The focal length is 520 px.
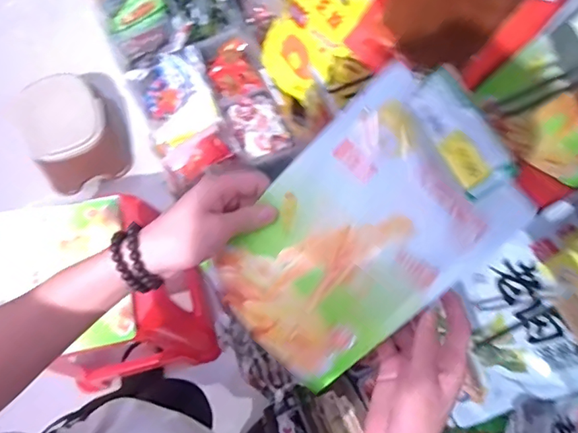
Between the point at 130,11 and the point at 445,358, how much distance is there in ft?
5.05

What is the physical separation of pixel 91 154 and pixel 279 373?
2.988 feet

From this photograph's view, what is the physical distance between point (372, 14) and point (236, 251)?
400 mm

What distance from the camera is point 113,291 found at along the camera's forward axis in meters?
0.43

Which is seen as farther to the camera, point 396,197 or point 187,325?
point 187,325

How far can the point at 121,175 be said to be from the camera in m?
1.67

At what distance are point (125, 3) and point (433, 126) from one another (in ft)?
5.00

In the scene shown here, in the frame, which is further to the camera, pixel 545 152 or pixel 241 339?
pixel 241 339

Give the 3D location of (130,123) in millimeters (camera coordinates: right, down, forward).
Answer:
(-539, -316, 1768)

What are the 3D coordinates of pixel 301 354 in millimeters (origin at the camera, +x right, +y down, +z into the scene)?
(11, 120, 448)

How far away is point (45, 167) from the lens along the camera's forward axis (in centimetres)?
166.5

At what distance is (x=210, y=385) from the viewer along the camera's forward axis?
1.46m

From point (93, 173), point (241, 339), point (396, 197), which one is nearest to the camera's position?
point (396, 197)

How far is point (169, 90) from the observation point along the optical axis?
1469 millimetres

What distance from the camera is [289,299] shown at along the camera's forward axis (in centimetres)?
43.9

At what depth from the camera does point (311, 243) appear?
0.44m

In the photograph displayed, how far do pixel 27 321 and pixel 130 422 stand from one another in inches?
8.08

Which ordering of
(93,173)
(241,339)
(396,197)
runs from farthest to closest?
1. (93,173)
2. (241,339)
3. (396,197)

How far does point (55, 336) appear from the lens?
0.42 meters

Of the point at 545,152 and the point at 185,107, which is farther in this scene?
the point at 185,107

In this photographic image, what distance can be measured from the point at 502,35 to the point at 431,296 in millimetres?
307

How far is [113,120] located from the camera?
155.6 cm

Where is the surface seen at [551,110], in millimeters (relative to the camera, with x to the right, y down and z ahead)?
(281, -114, 556)
